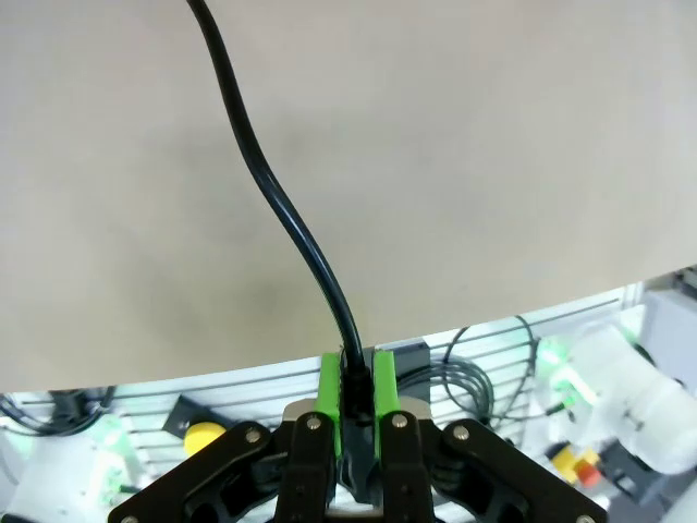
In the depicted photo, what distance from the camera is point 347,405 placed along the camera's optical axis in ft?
0.442

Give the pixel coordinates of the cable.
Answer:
[271, 186]

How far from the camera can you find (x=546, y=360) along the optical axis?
1.697 ft

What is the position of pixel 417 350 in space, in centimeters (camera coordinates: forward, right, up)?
(47.6, 8.5, -9.8)

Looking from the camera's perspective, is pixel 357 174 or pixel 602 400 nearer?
pixel 357 174

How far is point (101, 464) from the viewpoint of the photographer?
41.5 cm

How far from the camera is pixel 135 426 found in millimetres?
443

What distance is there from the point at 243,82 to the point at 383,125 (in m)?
0.095

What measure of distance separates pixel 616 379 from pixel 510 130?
39.5 cm

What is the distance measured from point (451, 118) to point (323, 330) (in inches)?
6.91

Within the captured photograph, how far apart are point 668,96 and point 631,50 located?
72mm

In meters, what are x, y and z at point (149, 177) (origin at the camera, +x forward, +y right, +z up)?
(0.229, -0.129, 0.060)

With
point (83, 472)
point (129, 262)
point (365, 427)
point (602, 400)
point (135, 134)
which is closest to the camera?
point (365, 427)

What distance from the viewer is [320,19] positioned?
0.710 feet

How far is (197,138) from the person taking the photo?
228 millimetres

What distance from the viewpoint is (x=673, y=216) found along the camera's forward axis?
0.321 meters

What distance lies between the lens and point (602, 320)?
1.748 ft

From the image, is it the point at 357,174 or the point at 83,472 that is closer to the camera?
the point at 357,174
